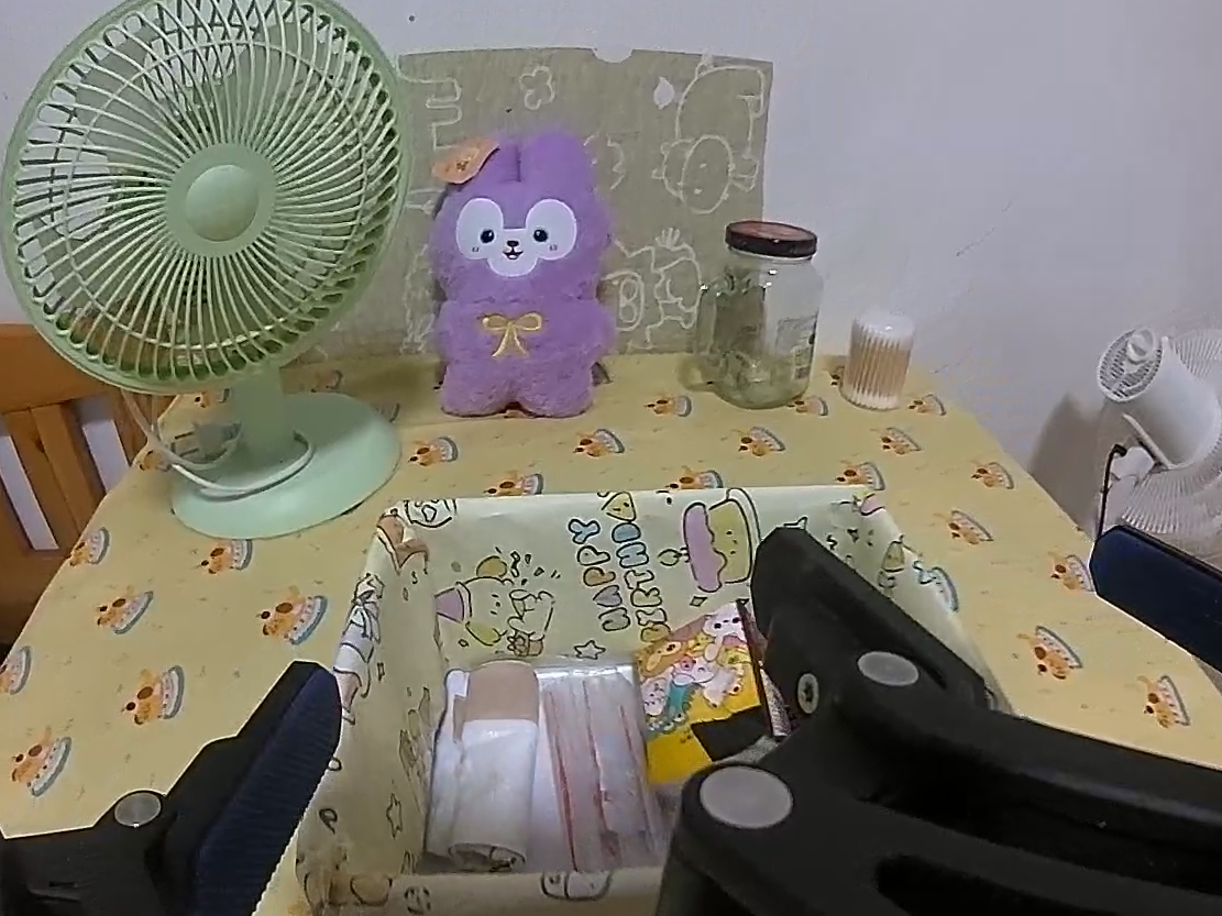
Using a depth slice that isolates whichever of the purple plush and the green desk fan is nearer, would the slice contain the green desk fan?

yes

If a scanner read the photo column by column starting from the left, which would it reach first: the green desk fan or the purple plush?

the green desk fan

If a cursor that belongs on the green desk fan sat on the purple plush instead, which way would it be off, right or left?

right

